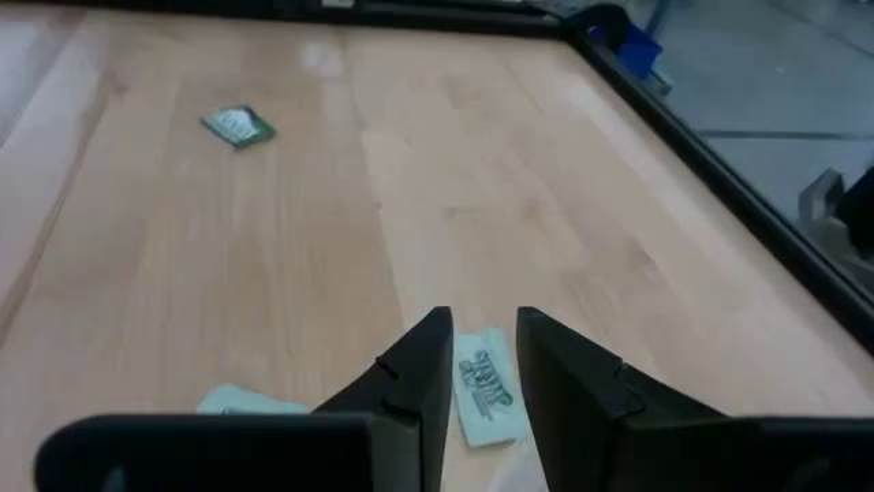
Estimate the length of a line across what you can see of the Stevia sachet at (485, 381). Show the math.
Actual size: about 5.9 cm
Edges: (476, 334), (498, 444)
Size in pixels = sqrt((498 - 476)^2 + (444 - 334)^2) = 112 px
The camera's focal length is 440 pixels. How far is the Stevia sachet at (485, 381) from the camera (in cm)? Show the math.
Depth = focal length * actual size / size in pixels = 440 * 5.9 / 112 = 23.2 cm
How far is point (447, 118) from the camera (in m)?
0.409
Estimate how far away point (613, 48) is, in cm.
61.3
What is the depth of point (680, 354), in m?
0.268
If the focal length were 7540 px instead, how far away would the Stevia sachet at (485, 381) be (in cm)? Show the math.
Depth = focal length * actual size / size in pixels = 7540 * 5.9 / 112 = 397.2 cm
